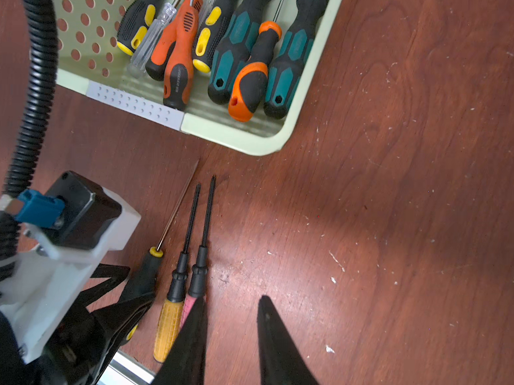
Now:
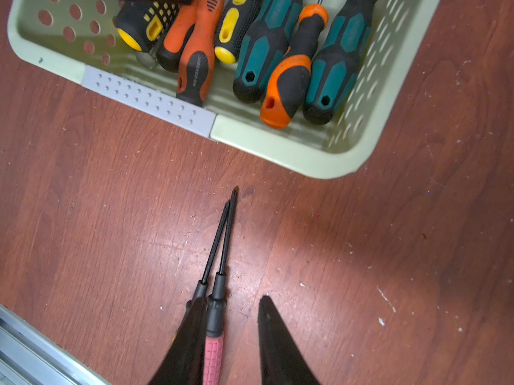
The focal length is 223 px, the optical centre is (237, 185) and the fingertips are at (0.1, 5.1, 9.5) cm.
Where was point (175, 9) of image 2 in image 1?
[159, 30]
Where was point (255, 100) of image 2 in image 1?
[225, 101]
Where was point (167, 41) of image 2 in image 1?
[153, 56]
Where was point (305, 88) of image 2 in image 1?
[262, 89]
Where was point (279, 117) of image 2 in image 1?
[242, 113]
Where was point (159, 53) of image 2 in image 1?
[147, 66]
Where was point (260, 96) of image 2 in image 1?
[229, 98]
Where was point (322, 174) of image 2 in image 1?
[263, 152]
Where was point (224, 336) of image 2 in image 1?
[207, 299]
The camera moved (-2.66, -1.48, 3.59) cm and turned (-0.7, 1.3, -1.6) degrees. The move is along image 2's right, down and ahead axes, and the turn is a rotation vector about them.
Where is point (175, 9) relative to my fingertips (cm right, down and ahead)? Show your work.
In image 1: (159, 30)
Lens distortion: small
Without the rotation = (159, 30) rotated by (0.7, -1.3, 1.6) degrees = (157, 22)
Shift in x = 157 − 175 = -18 px
Pixels from centre = 157 − 237 = -80 px
Depth = (focal length × move right − pixels from centre × move ahead) / shift = (223 × (-2.66) − (-80) × 3.59) / (-18) = (-593.18 − (-287.2)) / (-18) = -305.98 / (-18) = 17.0 cm
Right of the camera ≈ -4.7 cm
Down from the camera ≈ -12.5 cm
Offset = (right, down, depth) − fingertips = (-4.7, -12.5, 17.0) − (0.1, 5.1, 9.5) = (-4.8, -17.6, 7.5) cm
Would closing now pinch that exact spot? no
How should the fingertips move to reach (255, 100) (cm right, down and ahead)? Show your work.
In image 1: (225, 101)
Lens distortion: small
Without the rotation = (225, 101) rotated by (0.7, -1.3, 1.6) degrees = (222, 97)
Shift in x = 222 − 255 = -33 px
Pixels from centre = 222 − 237 = -15 px
Depth = (focal length × move right − pixels from centre × move ahead) / shift = (223 × (-2.66) − (-15) × 3.59) / (-33) = (-593.18 − (-53.85)) / (-33) = -539.33 / (-33) = 16.3 cm
Right of the camera ≈ 1.3 cm
Down from the camera ≈ -5.8 cm
Offset = (right, down, depth) − fingertips = (1.3, -5.8, 16.3) − (0.1, 5.1, 9.5) = (1.2, -10.9, 6.8) cm
Would closing now pinch that exact spot? no
